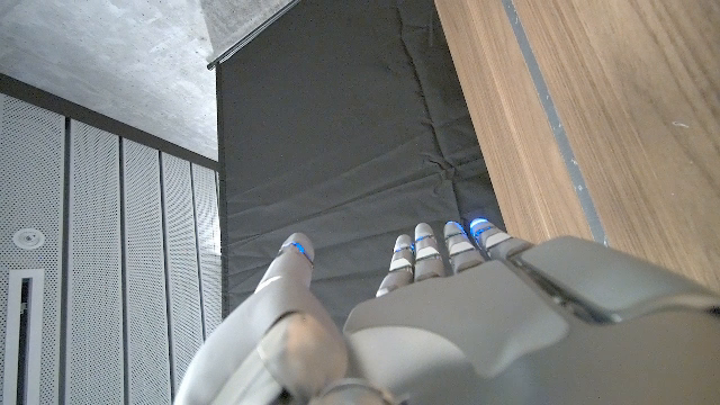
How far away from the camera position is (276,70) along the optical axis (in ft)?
3.05

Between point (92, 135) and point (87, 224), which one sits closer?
point (87, 224)

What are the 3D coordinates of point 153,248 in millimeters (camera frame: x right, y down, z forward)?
(-1147, 168, 1377)

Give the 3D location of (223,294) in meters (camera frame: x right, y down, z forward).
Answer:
(-0.465, 0.245, 0.841)

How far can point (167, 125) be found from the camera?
1466 millimetres

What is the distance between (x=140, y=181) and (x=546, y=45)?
182.8cm

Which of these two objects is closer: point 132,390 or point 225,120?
point 225,120

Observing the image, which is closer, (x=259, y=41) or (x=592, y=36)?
(x=592, y=36)

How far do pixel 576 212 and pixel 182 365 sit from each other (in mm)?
1793

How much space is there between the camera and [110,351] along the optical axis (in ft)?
3.61

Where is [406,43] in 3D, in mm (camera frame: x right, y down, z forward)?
(128, -444, 701)

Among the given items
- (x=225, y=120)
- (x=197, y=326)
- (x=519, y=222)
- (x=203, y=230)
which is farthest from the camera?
(x=203, y=230)

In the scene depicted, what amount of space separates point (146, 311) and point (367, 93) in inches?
57.16

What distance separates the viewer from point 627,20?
0.15 metres

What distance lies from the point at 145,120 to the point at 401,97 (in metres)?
1.50

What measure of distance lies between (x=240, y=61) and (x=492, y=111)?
41.14 inches

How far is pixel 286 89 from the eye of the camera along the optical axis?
89.0cm

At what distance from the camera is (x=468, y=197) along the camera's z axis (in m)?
0.59

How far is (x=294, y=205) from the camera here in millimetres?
800

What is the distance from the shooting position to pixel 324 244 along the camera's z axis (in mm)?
741

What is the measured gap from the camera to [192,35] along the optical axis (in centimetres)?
100.6

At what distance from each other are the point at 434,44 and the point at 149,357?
172.9 centimetres

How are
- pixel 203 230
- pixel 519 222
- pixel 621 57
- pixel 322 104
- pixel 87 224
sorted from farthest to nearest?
pixel 203 230 > pixel 87 224 > pixel 322 104 > pixel 519 222 > pixel 621 57
